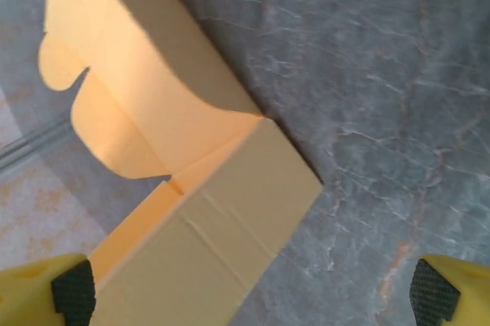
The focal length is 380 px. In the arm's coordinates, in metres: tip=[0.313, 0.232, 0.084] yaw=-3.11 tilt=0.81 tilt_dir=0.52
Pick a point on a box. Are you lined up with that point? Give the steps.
Box: at (198, 238)
Spot straight below the gripper: (387, 126)
Gap right in the image ≈ -0.031 m
Gap up in the image ≈ -0.032 m
Image right, in the arm's axes = (cos(yaw), sin(yaw)) = (cos(-3.11), sin(-3.11)) = (-1.000, -0.032)
Image up, in the arm's axes = (-sin(yaw), cos(yaw)) = (0.032, -1.000)
Move = gap right × image right + gap up × image up = -0.031 × (-1.000, -0.032) + (-0.032) × (0.032, -1.000) = (0.030, 0.033) m
Goal = tip + move = (0.313, 0.232) + (0.030, 0.033) = (0.343, 0.265) m
Length of the move = √(0.030² + 0.033²) = 0.045 m
Lined up (within 0.02 m)? 0.045 ≥ 0.02, so no
